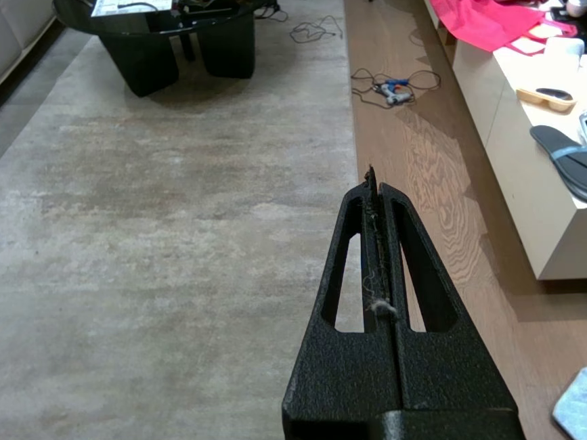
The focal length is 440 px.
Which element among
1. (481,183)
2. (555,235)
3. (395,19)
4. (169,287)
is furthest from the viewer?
(395,19)

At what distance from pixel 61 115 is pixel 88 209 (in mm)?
638

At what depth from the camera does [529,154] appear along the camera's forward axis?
1.134 meters

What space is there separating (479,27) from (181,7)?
1078 millimetres

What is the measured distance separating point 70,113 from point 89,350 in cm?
117.8

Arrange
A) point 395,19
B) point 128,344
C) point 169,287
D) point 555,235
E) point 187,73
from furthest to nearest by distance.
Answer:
point 395,19 > point 187,73 > point 169,287 > point 128,344 > point 555,235

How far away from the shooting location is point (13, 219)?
1.588 meters

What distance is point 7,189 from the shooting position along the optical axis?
1.689 meters

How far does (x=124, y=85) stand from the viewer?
2116 mm

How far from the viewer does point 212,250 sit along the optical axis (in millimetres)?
1435

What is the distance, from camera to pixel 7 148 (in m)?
1.851

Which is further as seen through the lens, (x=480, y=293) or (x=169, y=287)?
(x=169, y=287)

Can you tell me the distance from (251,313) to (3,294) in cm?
75.3

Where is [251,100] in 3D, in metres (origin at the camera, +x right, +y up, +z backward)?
(-0.181, 0.531, -1.973)

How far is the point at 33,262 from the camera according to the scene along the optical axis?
1457mm

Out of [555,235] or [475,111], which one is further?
[475,111]

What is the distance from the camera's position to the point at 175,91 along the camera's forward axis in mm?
2056

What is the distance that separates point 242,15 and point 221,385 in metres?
1.328

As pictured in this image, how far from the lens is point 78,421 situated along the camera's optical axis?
3.679 ft

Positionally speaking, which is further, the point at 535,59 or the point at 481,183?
the point at 481,183

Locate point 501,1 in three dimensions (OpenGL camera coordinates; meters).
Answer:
(0.806, 0.848, -1.615)

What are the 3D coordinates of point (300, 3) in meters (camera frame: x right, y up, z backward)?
(0.049, 1.286, -2.601)

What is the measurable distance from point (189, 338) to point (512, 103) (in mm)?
1142
